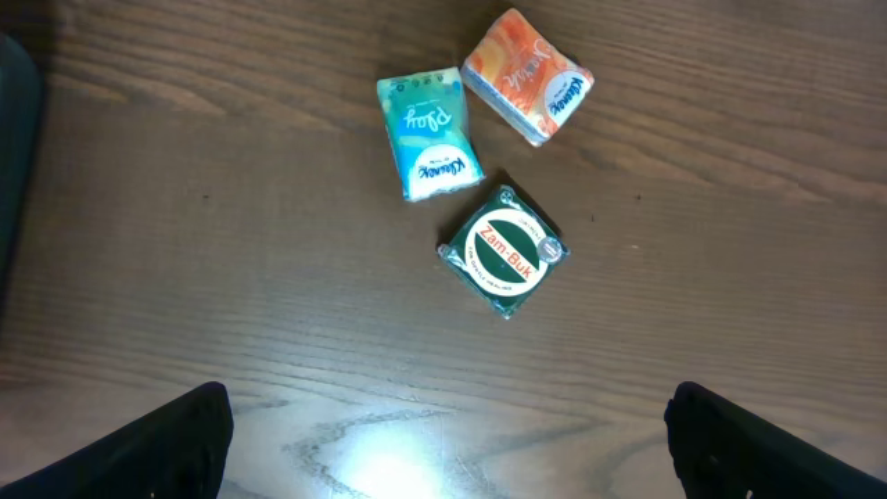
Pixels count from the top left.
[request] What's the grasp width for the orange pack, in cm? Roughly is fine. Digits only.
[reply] 7
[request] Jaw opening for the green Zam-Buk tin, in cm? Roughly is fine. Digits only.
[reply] 6
